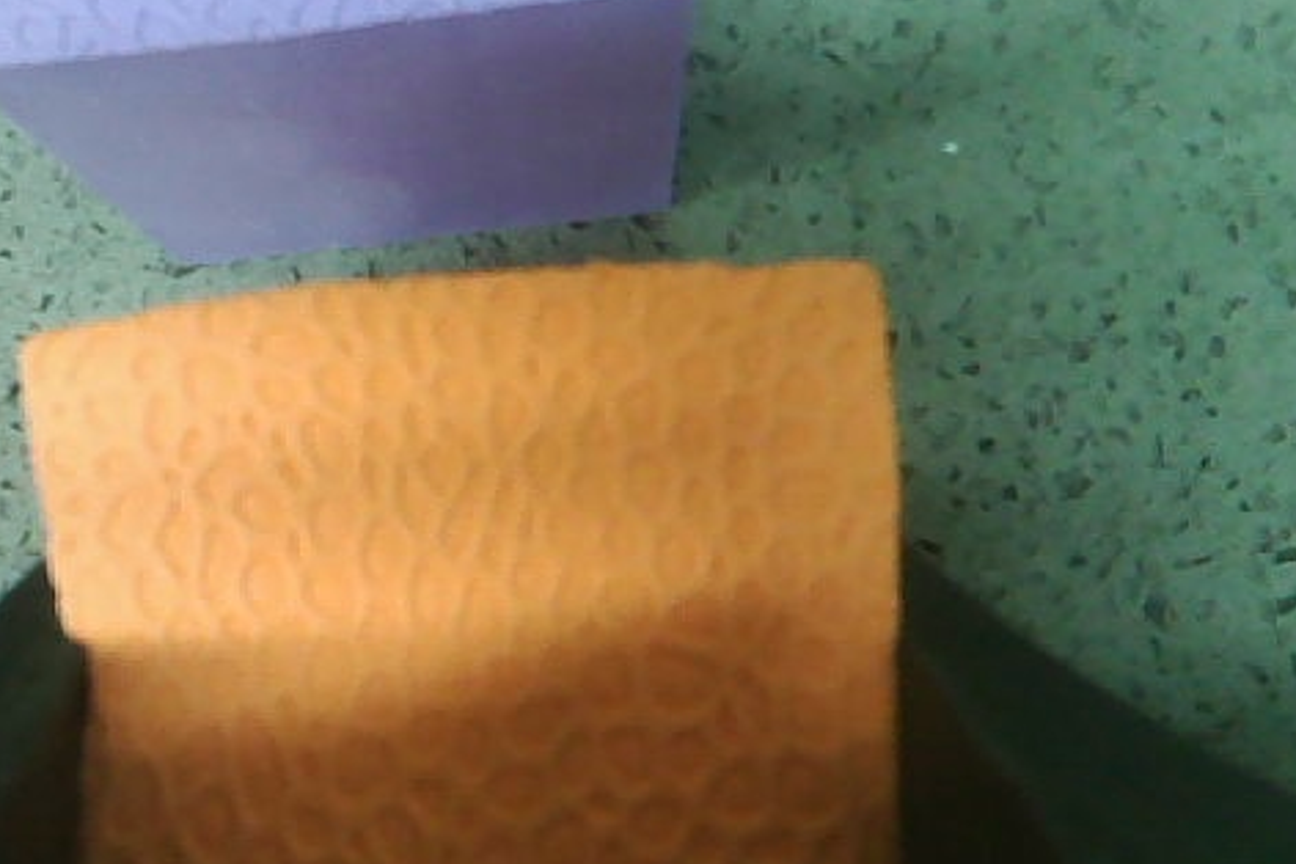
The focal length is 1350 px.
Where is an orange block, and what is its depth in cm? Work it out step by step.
Location: (477, 590)
Edge pixels: (70, 630), (895, 630)
Apparent size = 895 - 70 = 825 px
Physical size ~ 5.4 cm
Depth = focal length * physical size / apparent size = 1350 * 5.4 / 825 = 8.8 cm
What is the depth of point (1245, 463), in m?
0.145
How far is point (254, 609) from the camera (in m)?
0.089
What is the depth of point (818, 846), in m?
0.088
